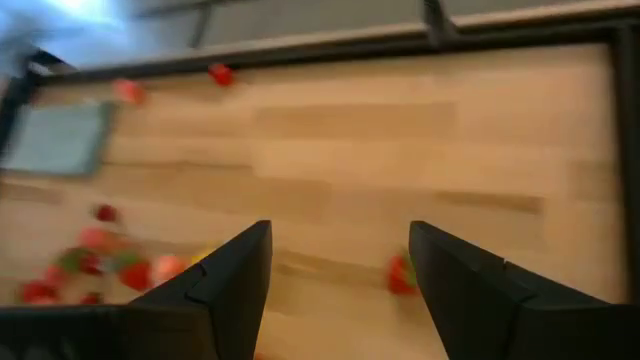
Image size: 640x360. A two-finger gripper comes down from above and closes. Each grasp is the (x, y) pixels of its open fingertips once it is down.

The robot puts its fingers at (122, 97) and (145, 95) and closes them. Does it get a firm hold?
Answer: Yes

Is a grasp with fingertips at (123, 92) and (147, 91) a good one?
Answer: Yes

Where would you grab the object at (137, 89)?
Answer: [[126, 107], [143, 81]]

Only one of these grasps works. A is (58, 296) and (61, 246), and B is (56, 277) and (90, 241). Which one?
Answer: A

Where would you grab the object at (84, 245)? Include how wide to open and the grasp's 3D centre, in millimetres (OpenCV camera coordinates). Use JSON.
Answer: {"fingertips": [[73, 282], [76, 237]], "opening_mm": 58, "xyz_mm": [-308, 100, 408]}

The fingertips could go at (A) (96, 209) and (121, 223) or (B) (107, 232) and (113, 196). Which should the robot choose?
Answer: A

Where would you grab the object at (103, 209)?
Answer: [[91, 219], [127, 207]]

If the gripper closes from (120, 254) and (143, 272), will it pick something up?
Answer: No

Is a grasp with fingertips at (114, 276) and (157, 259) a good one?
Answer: Yes

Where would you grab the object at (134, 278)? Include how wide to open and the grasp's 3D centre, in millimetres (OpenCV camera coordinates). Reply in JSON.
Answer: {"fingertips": [[121, 288], [148, 242]], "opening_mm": 61, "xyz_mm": [-216, 100, 381]}

